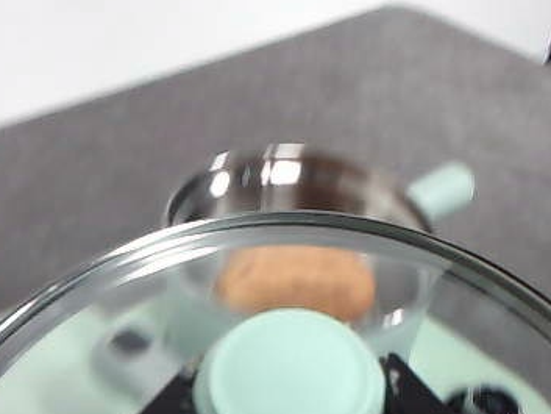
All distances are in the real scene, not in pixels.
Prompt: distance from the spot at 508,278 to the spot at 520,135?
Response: 26.1 inches

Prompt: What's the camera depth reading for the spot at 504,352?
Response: 7.0 inches

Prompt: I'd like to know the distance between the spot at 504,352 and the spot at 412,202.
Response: 10.4 inches

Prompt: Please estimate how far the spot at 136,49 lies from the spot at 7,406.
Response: 26.1 inches

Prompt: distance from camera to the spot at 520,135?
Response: 31.4 inches

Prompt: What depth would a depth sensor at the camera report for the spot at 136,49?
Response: 30.8 inches

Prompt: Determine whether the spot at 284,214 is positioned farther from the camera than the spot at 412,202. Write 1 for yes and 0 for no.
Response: 0

